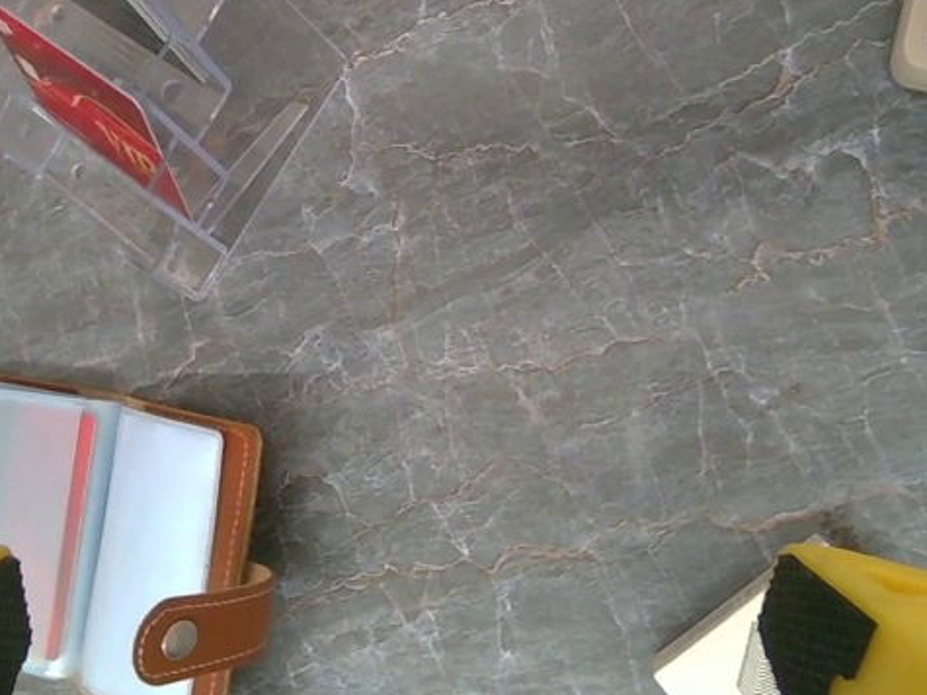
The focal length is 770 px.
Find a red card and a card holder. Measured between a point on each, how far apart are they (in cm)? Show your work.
Red card: pixel (90, 104), depth ≈ 23.5 cm
Card holder: pixel (120, 498), depth ≈ 25.8 cm
Difference in the image plane ≈ 12.8 cm
Depth difference = 25.8 - 23.5 = 2.3 cm
Distance = √(difference in the image plane² + depth difference²) = √(12.8² + 2.3²) = 13.0 cm
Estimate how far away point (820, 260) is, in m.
0.20
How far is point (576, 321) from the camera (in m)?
0.23
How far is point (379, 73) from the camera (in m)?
0.26
